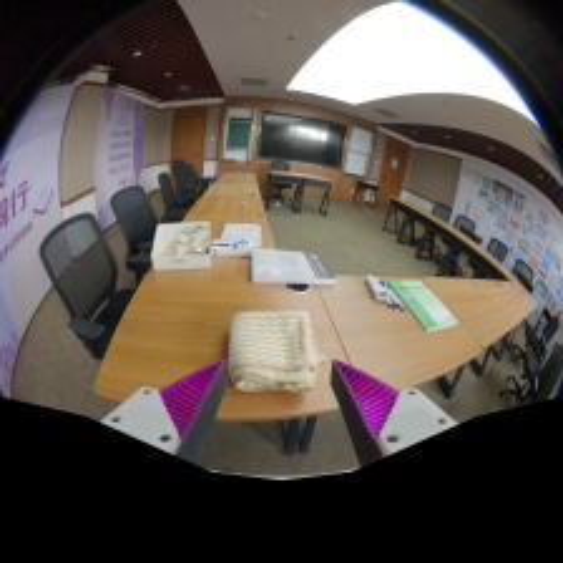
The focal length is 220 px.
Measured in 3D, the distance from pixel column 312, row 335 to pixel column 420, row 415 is 0.5 metres.
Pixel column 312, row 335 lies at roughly 0.5 metres from the camera.
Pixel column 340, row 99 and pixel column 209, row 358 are 5.2 metres apart.
